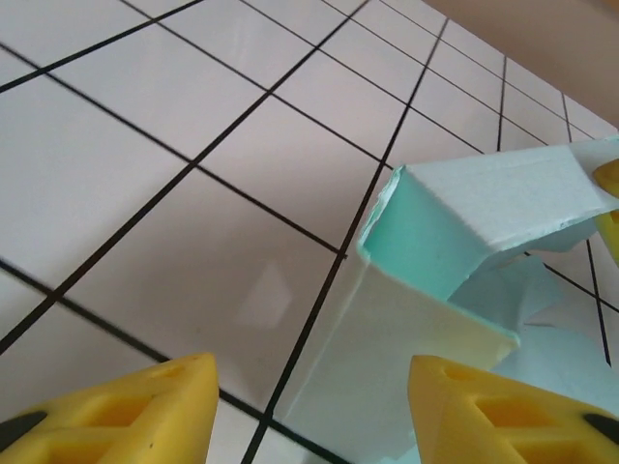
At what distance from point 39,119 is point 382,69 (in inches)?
11.74

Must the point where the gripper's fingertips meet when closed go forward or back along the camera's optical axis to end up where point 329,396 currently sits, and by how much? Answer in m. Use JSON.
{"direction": "forward", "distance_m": 0.039}

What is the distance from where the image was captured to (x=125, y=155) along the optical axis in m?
0.205

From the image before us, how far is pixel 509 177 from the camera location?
0.129 metres

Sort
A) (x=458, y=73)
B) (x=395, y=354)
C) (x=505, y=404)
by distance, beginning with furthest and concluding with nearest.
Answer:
(x=458, y=73) → (x=395, y=354) → (x=505, y=404)

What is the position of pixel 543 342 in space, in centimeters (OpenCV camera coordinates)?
(15.3, 7.0, 24.6)

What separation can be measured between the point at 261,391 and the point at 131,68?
0.702 ft

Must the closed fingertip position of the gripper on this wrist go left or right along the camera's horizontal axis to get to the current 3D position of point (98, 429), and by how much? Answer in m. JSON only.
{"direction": "left", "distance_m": 0.034}

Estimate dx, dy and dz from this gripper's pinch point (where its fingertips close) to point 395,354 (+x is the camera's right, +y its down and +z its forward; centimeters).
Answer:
(2.3, -0.1, 1.2)

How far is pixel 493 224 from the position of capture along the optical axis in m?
0.107

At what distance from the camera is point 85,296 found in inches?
6.25

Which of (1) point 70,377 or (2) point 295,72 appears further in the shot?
(2) point 295,72

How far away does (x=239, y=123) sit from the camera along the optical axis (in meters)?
0.254

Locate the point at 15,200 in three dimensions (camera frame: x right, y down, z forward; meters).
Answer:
(-0.131, -0.015, 0.170)

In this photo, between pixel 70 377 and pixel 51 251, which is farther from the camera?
pixel 51 251

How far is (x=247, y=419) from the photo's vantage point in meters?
0.156

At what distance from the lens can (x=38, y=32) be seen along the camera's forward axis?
0.757ft

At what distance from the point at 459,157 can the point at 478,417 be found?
31.2 centimetres

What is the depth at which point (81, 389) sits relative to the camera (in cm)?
14.0

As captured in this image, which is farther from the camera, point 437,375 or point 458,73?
point 458,73

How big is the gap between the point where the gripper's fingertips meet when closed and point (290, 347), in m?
0.089

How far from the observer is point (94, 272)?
165 mm

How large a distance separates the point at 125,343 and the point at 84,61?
0.592 feet

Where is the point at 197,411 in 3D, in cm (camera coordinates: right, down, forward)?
(-2.3, 3.7, 7.9)

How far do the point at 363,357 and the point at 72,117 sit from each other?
199mm

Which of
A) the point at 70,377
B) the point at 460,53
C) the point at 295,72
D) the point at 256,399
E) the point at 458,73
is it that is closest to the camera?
the point at 70,377

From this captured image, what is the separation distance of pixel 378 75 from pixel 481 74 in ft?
0.613
